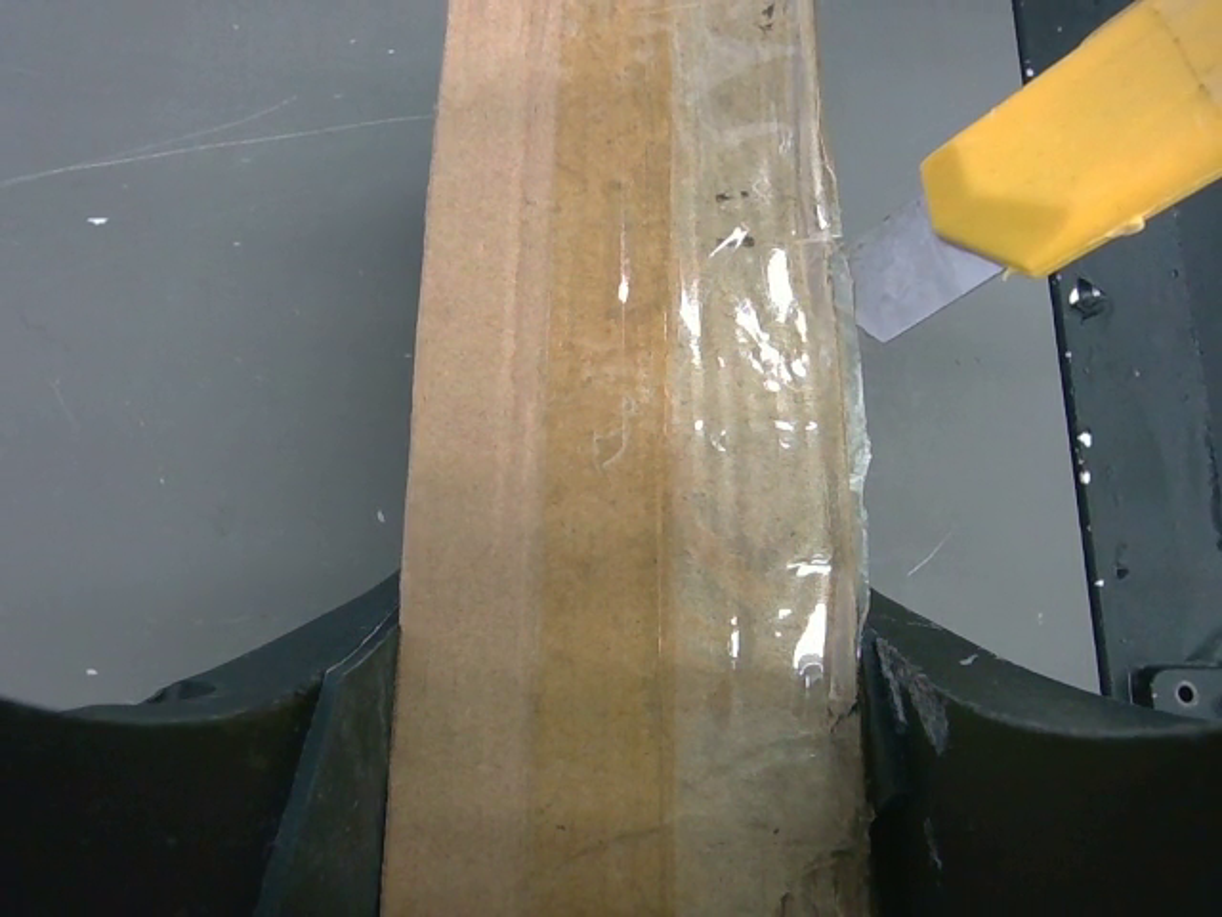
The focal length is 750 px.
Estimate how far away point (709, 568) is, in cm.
9.6
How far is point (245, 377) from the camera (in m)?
0.278
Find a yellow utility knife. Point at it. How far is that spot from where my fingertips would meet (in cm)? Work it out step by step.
Where the fingertips would meet: at (625, 556), depth ≈ 14.9 cm
Yellow utility knife: at (1104, 142), depth ≈ 8.2 cm
Forward = object depth - fingertip depth = 8.2 - 14.9 = -6.7 cm
Right of the fingertips ≈ 5.3 cm
Down from the fingertips ≈ -5.4 cm
Distance = sqrt(forward^2 + right^2 + down^2) = sqrt((-6.7)^2 + 5.3^2 + (-5.4)^2) = 10.1 cm
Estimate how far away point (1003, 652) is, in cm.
29.8
